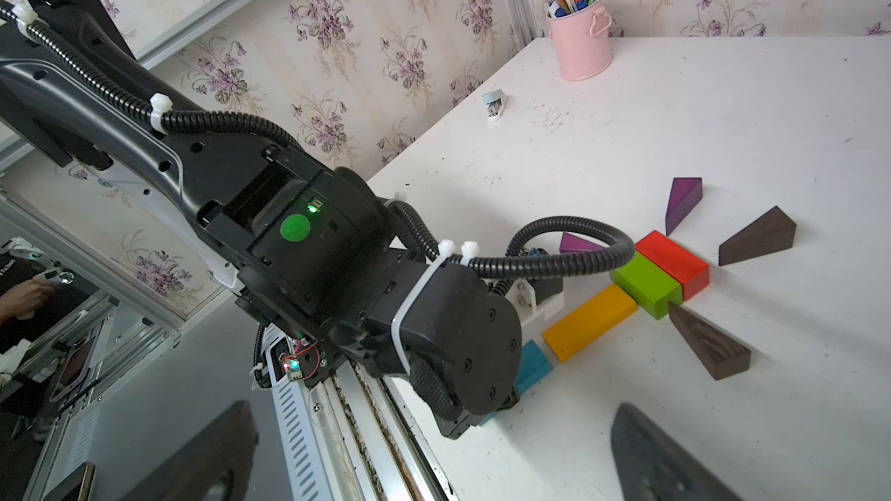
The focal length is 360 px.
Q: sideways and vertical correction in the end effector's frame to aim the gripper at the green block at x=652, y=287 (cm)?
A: right 21.0, then down 11.8
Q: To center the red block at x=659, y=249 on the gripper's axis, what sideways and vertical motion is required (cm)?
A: right 22.9, then down 9.8
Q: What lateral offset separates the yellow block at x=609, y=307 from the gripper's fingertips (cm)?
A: right 18.1
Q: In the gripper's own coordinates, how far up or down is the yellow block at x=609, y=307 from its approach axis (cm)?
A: down 14.8
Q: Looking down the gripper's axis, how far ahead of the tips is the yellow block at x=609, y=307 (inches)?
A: 8.8
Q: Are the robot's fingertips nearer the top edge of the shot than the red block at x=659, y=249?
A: no
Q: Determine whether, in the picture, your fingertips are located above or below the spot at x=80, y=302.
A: below
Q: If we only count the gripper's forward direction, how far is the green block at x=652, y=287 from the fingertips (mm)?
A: 214
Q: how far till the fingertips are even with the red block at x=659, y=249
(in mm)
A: 246
